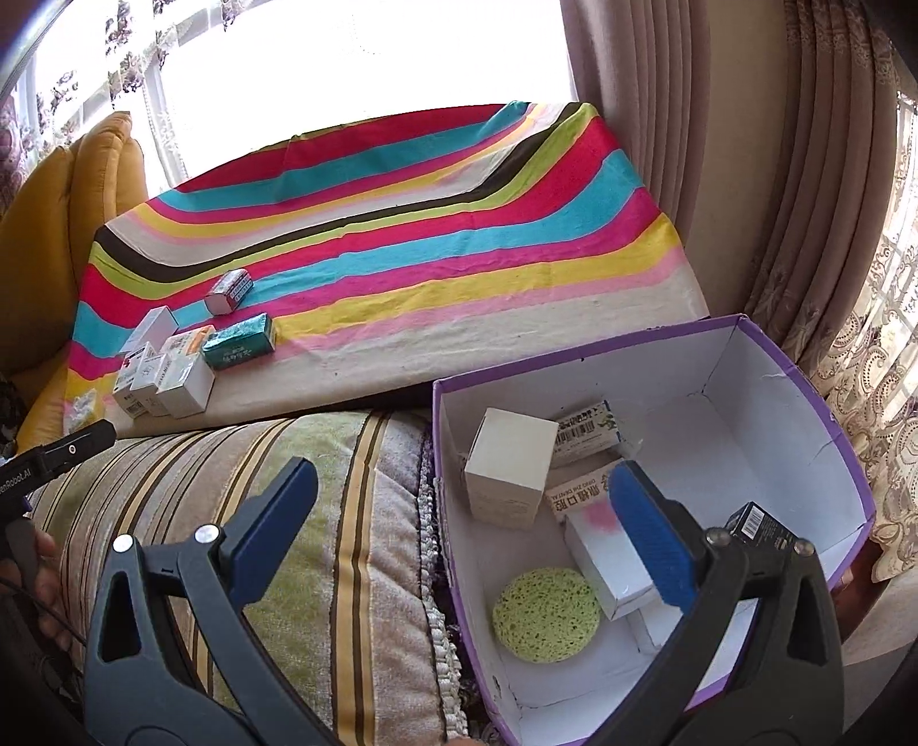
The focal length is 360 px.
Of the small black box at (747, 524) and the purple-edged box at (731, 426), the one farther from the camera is the purple-edged box.
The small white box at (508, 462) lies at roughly 20.8 centimetres from the camera.
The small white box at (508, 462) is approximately 4.9 centimetres in width.
